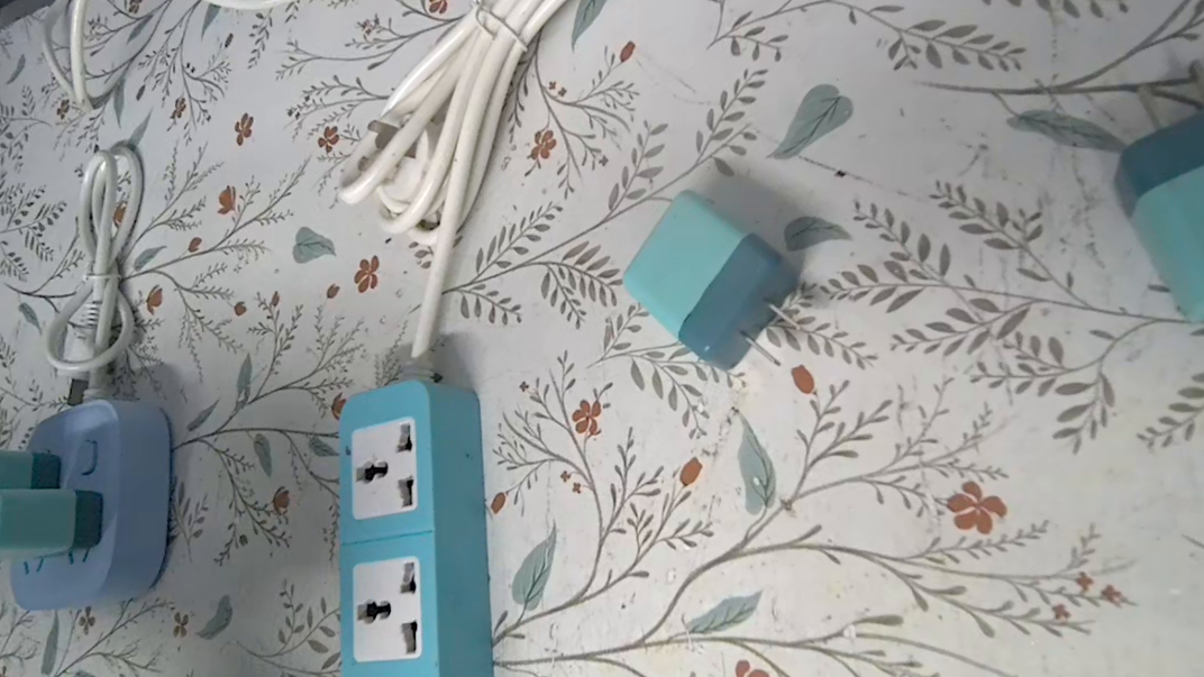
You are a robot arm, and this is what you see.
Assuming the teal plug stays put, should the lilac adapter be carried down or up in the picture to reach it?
Up.
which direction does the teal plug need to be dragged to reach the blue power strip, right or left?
Left.
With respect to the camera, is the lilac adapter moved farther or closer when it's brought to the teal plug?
Closer.
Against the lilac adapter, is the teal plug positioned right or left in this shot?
Right.
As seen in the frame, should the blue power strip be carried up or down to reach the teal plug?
Up.
